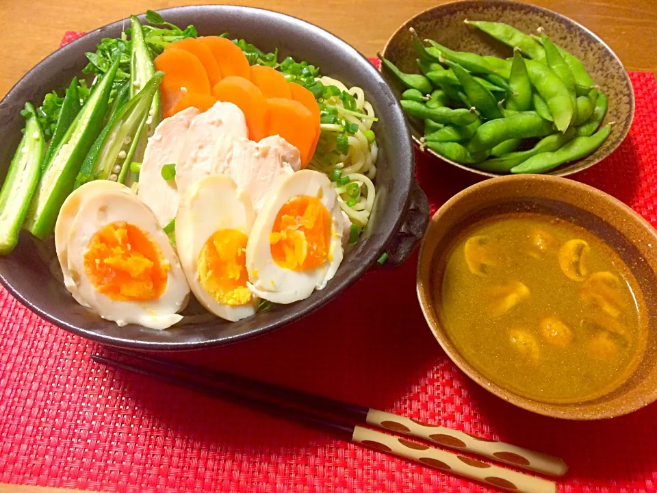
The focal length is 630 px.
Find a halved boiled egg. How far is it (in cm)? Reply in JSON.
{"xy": [217, 245], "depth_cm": 24.9}
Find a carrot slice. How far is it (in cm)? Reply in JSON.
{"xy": [311, 106], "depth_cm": 28.9}
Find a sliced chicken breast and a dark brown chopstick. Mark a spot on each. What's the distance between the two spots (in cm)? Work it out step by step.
Sliced chicken breast: at (161, 157), depth ≈ 26.7 cm
Dark brown chopstick: at (368, 416), depth ≈ 26.6 cm
Offset across the image ≈ 14.0 cm
Depth offset = 26.7 − 26.6 = 0.1 cm
Total distance = √(offset across the image² + depth offset²) = √(14.0² + 0.1²) = 14.0 cm
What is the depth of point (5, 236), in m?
0.252
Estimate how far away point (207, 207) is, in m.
0.248
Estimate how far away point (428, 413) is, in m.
0.276
